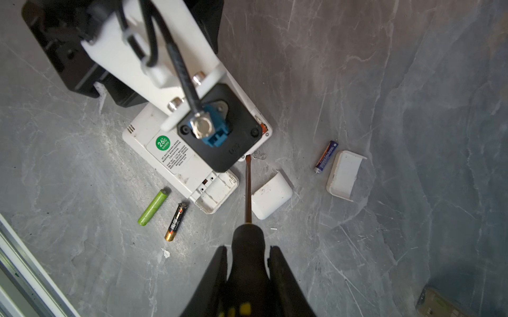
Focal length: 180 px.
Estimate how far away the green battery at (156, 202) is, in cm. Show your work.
Actual size ≈ 4.6 cm
Opposite edges: (140, 224), (166, 190)
Apparent size = √((166 − 140)² + (224 − 190)²) = 43 px
Depth = focal length × actual size ÷ apparent size = 180 × 4.6 ÷ 43 = 19.3 cm
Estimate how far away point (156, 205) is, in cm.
20.4
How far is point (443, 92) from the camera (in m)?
0.242
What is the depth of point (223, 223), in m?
0.223
